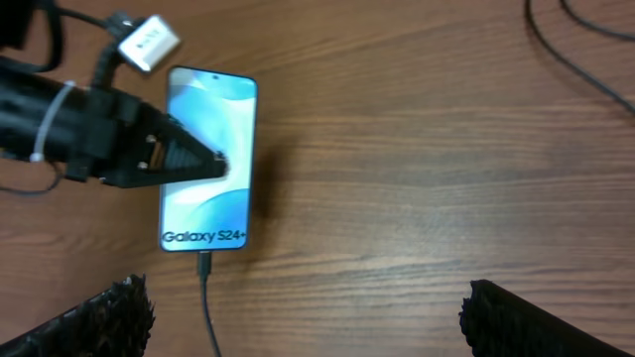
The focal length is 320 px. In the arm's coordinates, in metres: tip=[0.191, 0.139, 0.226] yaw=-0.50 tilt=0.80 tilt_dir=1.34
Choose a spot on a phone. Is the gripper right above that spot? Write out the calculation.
Phone: pixel (203, 224)
Where the gripper would land: (380, 291)
Offset right in the image ≈ -0.141 m
Offset up in the image ≈ 0.054 m
Image right, in the arm's axes = (cos(yaw), sin(yaw)) = (cos(-0.50), sin(-0.50)) = (0.878, -0.479)
Image up, in the arm's axes = (-sin(yaw), cos(yaw)) = (0.479, 0.878)
Move = offset right · image right + offset up · image up = -0.141 · (0.878, -0.479) + 0.054 · (0.479, 0.878) = (-0.098, 0.115) m
Goal = tip + move = (0.191, 0.139) + (-0.098, 0.115) = (0.093, 0.254) m
Length of the move = √((-0.098)² + 0.115²) = 0.151 m
Lined up (within 0.02 m)? 0.151 ≥ 0.02, so no
